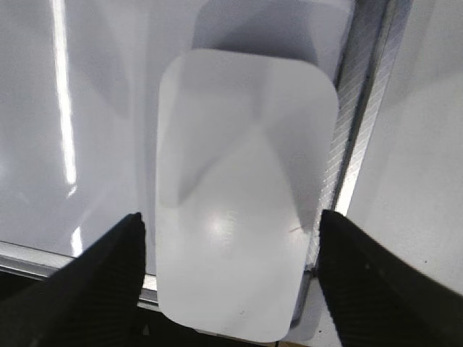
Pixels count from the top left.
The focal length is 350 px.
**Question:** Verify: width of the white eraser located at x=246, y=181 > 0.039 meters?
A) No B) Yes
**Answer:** B)

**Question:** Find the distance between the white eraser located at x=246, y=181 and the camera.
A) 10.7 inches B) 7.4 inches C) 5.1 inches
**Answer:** C)

